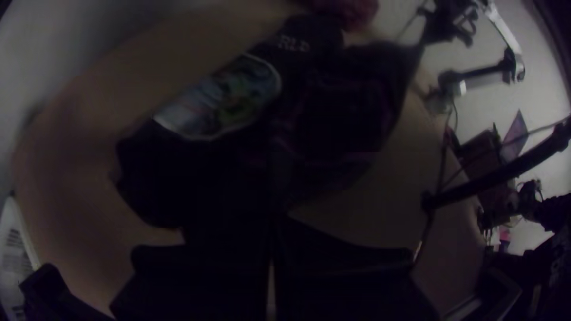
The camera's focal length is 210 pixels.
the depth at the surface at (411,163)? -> ~0.358m
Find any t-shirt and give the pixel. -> (197,161)
